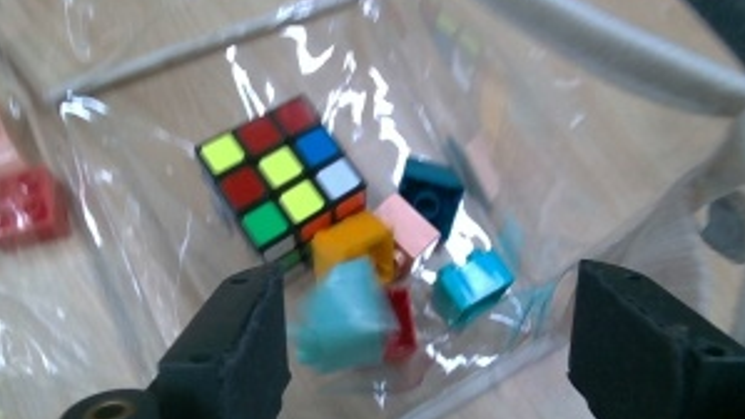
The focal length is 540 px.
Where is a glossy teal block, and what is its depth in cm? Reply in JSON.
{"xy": [472, 283], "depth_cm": 25.5}
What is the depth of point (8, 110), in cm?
28.9
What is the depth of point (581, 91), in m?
0.34
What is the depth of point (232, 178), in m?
0.23
